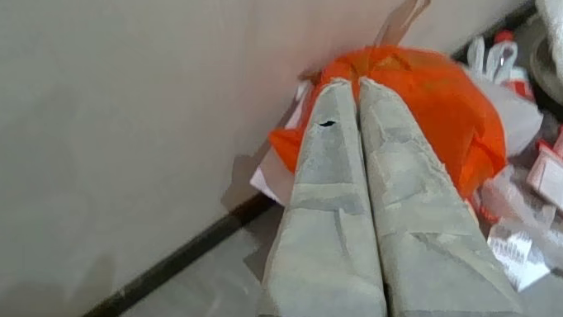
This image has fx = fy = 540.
What is the distance between the camera and the spot at [483, 138]? (in millimeters) Return JSON. -> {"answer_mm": 555}
Compared with the spot at [213, 224], is the spot at [178, 172] farther from the camera? Return JSON. -> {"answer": false}
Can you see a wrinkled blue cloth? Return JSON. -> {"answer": false}
Point to an orange bag, then give the depth in millimeters. Return JSON. -> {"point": [431, 101], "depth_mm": 532}
